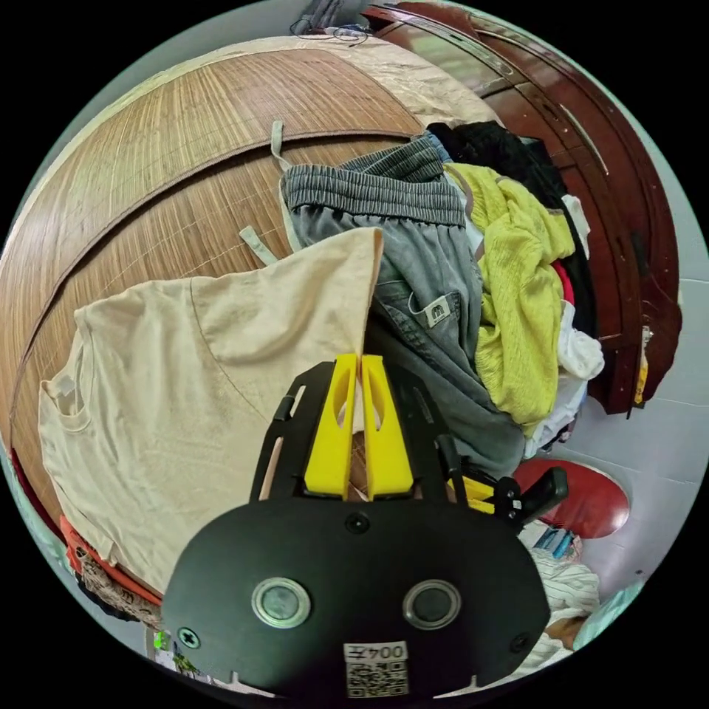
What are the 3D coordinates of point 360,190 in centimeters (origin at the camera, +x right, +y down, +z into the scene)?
(0.3, -20.1, 19.7)

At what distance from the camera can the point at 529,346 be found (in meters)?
0.216

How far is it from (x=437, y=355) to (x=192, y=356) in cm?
25.7

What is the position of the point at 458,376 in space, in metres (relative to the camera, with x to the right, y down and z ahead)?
(0.113, 0.016, 0.218)

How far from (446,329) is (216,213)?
31.3 cm

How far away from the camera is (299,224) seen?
7.57 inches

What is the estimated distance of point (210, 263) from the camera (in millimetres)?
199

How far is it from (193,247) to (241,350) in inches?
6.09

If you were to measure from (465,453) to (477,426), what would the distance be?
0.048 m

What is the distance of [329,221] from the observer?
196mm

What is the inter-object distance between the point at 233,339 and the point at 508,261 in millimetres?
340

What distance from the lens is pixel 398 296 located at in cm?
20.9

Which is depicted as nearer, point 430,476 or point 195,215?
point 430,476

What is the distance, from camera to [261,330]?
201 millimetres

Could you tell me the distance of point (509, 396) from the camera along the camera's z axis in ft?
0.721

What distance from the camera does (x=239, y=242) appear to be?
208mm

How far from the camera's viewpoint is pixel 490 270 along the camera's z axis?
0.723 feet

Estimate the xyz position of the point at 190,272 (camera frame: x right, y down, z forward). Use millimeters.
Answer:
(-202, -107, 190)

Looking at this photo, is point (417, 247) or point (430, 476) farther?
point (417, 247)

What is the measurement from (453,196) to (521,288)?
143 millimetres

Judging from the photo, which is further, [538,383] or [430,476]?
[538,383]
